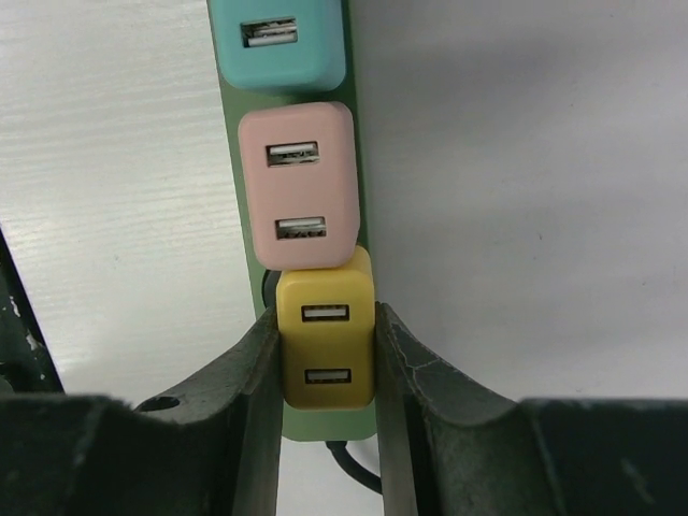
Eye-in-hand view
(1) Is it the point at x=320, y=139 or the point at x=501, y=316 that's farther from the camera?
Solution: point at x=501, y=316
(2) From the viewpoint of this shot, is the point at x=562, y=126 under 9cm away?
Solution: No.
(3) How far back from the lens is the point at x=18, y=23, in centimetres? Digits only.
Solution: 17.8
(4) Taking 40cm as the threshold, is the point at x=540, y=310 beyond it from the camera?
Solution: No.
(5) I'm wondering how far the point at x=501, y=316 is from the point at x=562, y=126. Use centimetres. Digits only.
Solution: 8.1
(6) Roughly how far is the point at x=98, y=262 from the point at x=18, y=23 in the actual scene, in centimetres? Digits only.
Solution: 10.1
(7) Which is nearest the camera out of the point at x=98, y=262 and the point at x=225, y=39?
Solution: point at x=225, y=39
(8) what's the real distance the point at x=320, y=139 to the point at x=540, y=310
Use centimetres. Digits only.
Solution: 14.0
